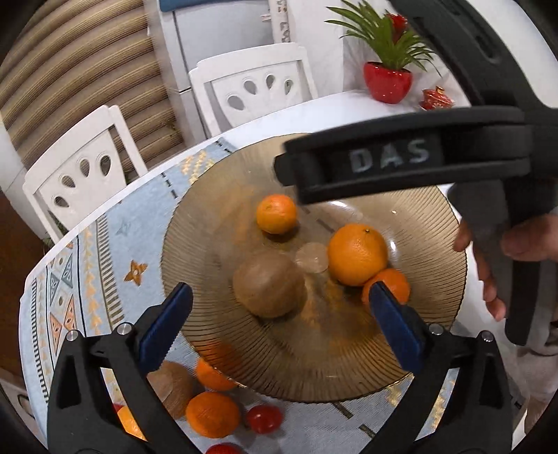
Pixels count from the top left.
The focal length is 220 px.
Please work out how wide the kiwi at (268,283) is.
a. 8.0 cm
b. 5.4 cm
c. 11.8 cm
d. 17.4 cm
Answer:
b
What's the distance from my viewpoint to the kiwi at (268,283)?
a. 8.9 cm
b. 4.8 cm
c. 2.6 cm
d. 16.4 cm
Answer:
d
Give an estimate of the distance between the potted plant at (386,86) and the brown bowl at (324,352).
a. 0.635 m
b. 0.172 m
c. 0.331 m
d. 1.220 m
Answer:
a
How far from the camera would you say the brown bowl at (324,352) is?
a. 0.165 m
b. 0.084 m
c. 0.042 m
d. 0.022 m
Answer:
a
